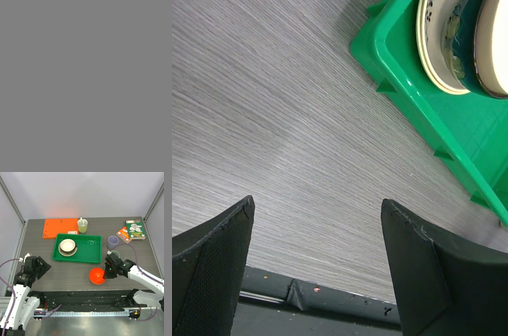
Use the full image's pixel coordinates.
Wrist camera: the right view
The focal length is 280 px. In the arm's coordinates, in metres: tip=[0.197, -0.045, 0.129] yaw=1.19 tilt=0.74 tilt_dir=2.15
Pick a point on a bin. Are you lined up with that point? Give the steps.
Bin: at (417, 91)
Spot straight below the gripper: (261, 155)
Gap right in the picture ≈ 0.123 m
Gap up in the picture ≈ 0.057 m
Picture right, in the arm's axes = (cos(yaw), sin(yaw)) = (cos(1.19), sin(1.19)) = (0.372, 0.928)
Picture up, in the arm's axes = (-sin(yaw), cos(yaw)) = (-0.928, 0.372)
Move = gap right * picture right + gap up * picture up = 0.123 * (0.372, 0.928) + 0.057 * (-0.928, 0.372) = (-0.007, 0.135) m
Goal = tip + move = (0.197, -0.045) + (-0.007, 0.135) = (0.190, 0.090) m
Length of the move = sqrt((-0.007)^2 + 0.135^2) = 0.135 m
Lined up (within 0.02 m)? 0.135 >= 0.02, so no
